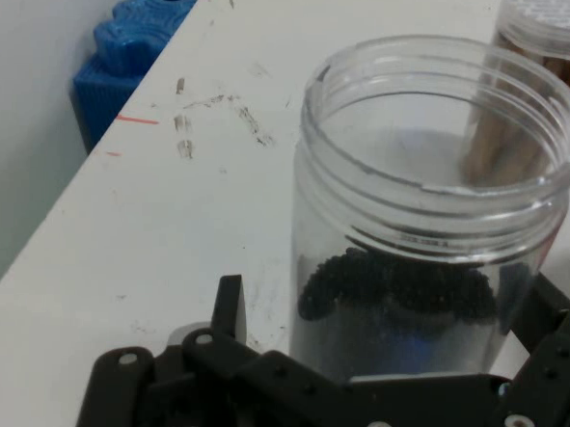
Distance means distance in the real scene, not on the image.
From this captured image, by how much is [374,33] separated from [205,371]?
1.491 ft

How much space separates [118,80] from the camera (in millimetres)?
615

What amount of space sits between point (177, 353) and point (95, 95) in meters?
0.543

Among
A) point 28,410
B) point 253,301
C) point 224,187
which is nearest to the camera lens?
point 28,410

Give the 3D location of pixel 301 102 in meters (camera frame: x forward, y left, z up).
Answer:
(0.448, -0.013, 0.085)

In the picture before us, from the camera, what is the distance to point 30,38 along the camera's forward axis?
21.50 inches

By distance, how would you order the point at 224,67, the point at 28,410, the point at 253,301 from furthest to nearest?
1. the point at 224,67
2. the point at 253,301
3. the point at 28,410

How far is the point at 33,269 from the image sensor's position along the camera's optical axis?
1.072 ft

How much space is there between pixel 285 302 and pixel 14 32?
383 mm

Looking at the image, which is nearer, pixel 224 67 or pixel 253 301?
pixel 253 301

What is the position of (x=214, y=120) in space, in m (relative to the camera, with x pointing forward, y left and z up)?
(0.428, 0.052, 0.068)

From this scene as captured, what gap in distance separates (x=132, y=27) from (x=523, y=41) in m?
0.436

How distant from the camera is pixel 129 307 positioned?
0.309 m

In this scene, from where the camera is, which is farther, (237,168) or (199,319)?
(237,168)

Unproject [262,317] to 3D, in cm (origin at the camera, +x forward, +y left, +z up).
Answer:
(30.6, 1.2, -5.5)

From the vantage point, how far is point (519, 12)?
0.980 ft

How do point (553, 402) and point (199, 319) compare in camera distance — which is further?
point (199, 319)

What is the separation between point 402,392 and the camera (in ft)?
0.376

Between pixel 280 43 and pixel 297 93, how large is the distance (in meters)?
0.077

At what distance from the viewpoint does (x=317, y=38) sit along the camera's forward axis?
51.8cm

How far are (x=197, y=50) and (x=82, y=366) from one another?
0.997ft

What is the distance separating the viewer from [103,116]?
0.642 meters

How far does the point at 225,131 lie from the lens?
1.376 ft
